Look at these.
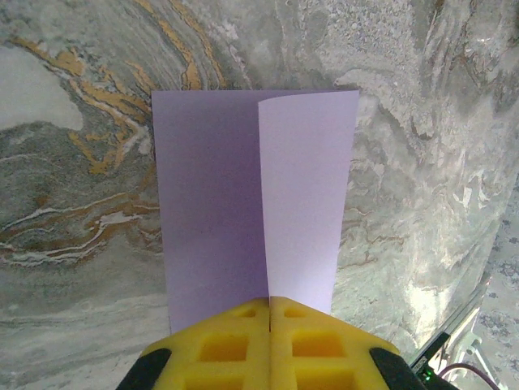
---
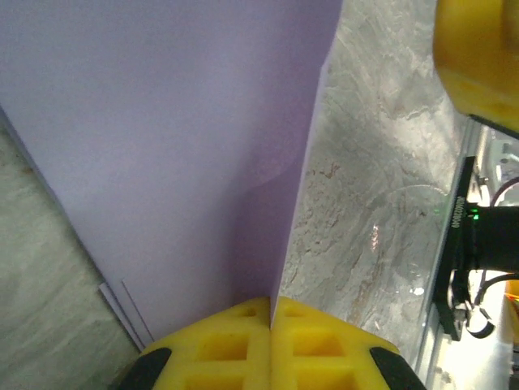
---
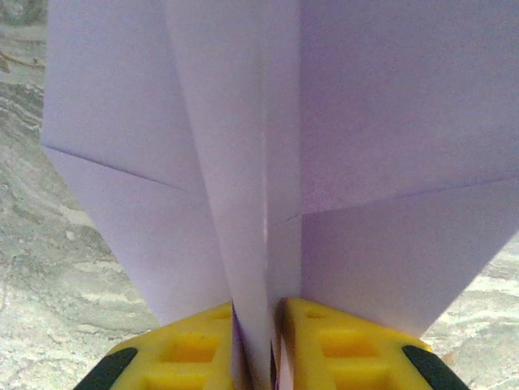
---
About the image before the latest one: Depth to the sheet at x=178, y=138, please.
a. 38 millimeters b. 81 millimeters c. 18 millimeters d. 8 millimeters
b.
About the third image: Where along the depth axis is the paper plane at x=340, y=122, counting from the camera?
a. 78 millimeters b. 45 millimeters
a.
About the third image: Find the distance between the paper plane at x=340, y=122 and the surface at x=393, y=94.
14 millimeters
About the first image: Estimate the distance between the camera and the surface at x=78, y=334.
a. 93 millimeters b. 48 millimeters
a.
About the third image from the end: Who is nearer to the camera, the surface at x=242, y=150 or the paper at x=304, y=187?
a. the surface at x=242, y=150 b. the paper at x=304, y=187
a.
